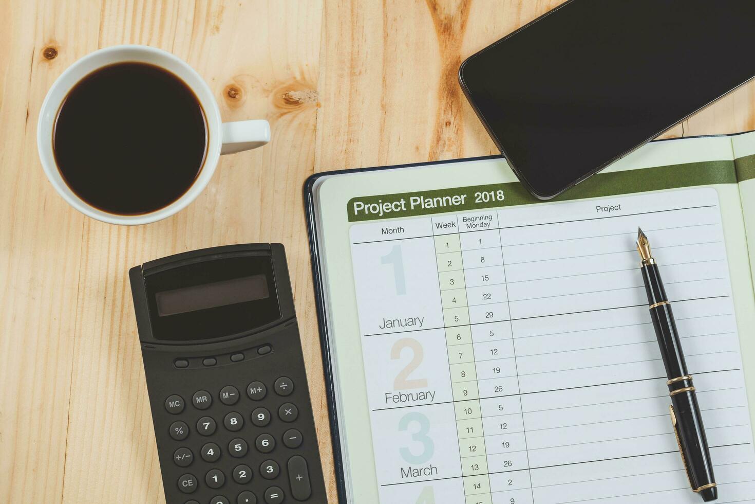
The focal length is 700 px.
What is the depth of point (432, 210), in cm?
37.5
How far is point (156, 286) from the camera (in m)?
0.348
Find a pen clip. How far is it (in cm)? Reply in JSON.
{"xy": [680, 447], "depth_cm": 36.1}
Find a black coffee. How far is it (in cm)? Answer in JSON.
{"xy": [130, 138], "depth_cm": 33.5}
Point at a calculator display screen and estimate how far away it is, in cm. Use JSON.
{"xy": [211, 298], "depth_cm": 35.0}
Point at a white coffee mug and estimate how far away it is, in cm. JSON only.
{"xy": [200, 88], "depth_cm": 32.4}
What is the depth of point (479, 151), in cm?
38.0
